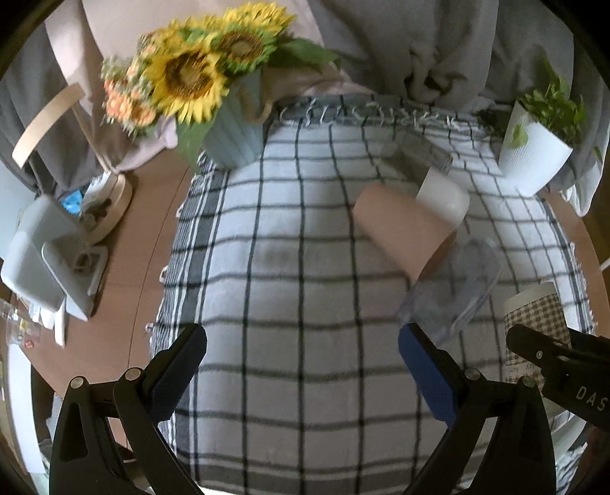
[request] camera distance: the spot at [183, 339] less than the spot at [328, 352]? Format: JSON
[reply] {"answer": true}
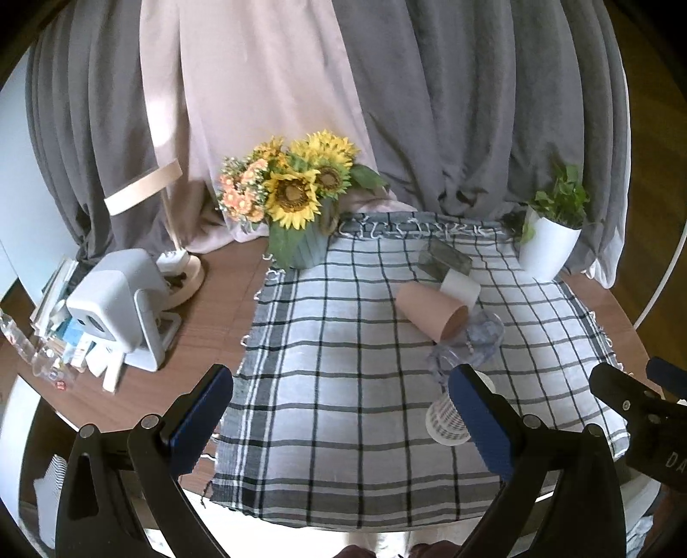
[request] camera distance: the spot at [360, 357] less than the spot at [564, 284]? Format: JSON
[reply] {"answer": true}
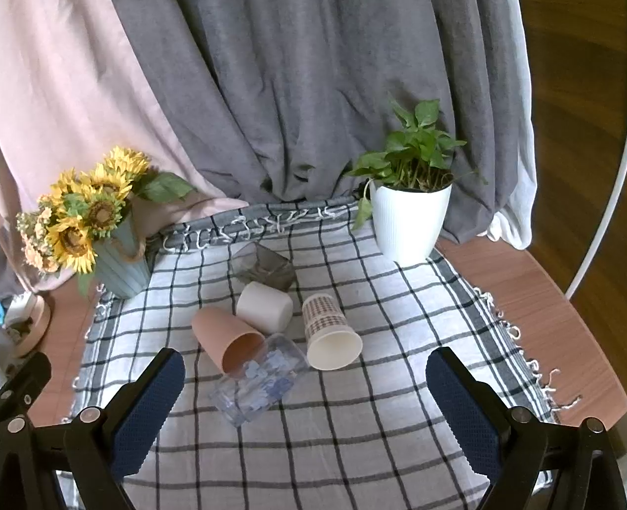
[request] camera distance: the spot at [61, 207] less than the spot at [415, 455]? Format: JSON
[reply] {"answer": false}
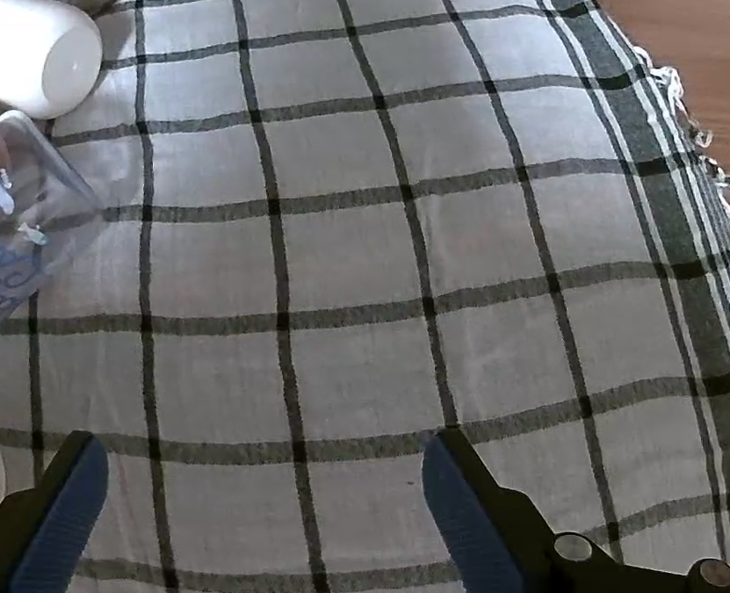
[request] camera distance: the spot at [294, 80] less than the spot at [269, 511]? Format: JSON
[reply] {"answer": false}
